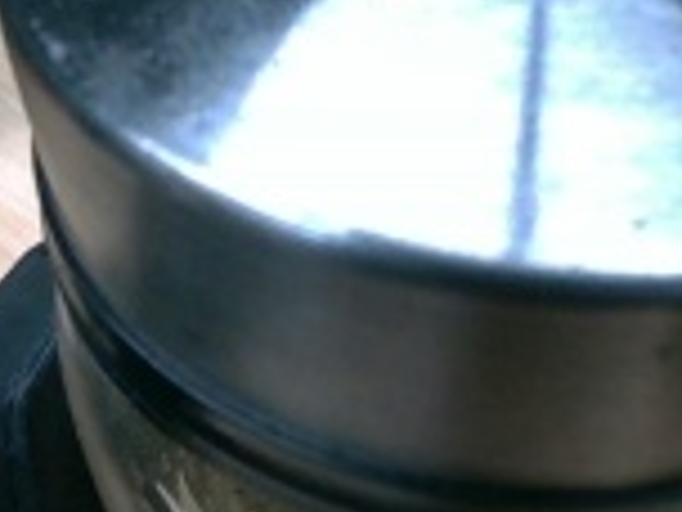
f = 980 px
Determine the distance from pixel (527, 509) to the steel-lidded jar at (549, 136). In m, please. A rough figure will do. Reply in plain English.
roughly 0.02m
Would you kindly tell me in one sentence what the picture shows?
The picture shows a blurry close-up of a container with a shiny silver lid that reflects bright light.
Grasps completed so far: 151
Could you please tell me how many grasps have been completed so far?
So far, 151 grasps have been completed.
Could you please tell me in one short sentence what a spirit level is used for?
A spirit level is used to check whether a surface is perfectly horizontal or vertical.
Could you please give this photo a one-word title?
Container
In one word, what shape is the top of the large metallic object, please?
Round
